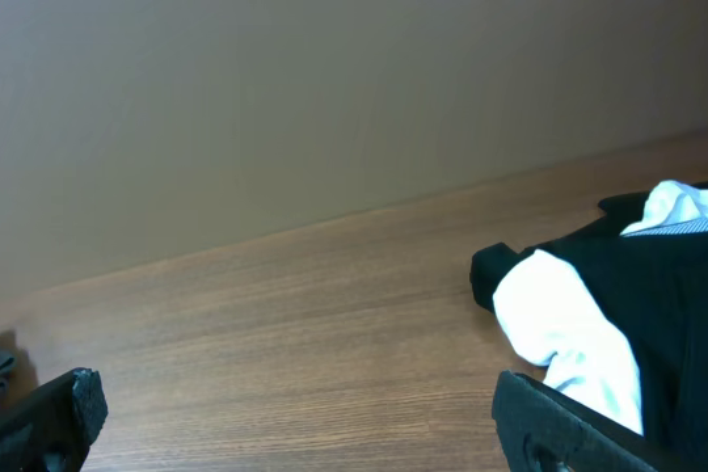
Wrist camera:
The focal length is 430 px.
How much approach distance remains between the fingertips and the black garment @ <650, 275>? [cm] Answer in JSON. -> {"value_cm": 20.8}
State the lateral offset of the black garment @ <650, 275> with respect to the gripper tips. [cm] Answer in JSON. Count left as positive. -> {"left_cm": -26.6}
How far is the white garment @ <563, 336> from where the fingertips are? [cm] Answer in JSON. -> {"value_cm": 26.1}
